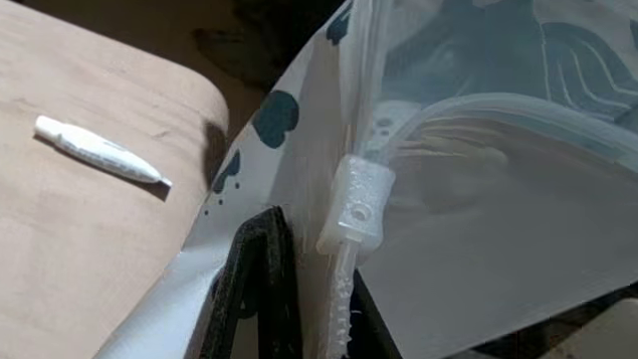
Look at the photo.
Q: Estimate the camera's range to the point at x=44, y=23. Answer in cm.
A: 38.3 centimetres
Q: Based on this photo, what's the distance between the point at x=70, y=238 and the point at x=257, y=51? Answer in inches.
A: 65.1 inches
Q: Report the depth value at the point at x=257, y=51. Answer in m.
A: 1.896 metres
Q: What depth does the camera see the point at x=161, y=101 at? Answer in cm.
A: 38.5 centimetres
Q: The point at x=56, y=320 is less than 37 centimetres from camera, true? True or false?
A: true
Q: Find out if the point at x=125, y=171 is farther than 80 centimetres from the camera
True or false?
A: false
